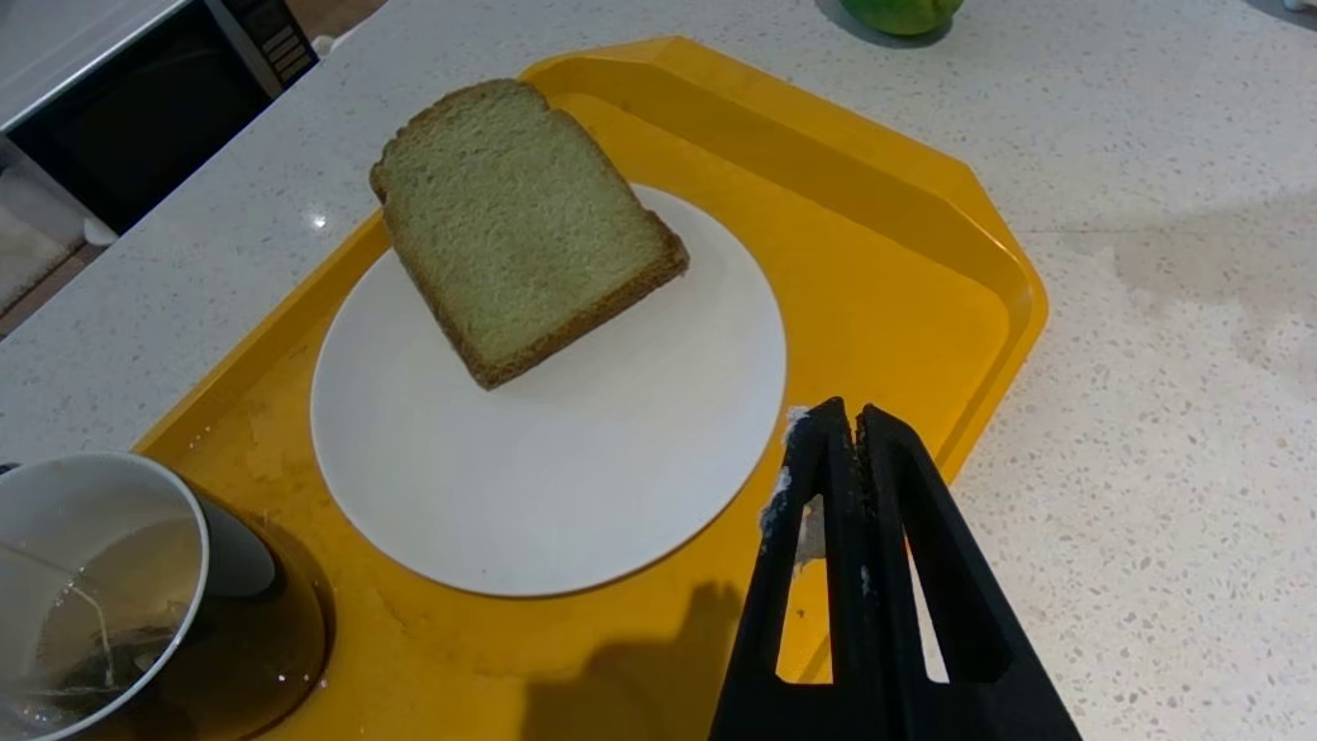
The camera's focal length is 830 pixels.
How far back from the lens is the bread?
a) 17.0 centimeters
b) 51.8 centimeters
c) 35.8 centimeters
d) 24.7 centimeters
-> c)
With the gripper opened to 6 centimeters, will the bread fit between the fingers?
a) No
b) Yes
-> a)
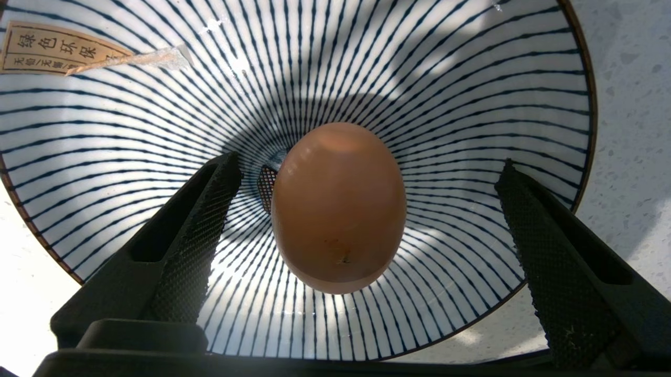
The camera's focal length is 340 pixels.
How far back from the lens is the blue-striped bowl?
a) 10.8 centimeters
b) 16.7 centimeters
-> a)
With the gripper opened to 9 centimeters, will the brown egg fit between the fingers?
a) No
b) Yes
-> b)
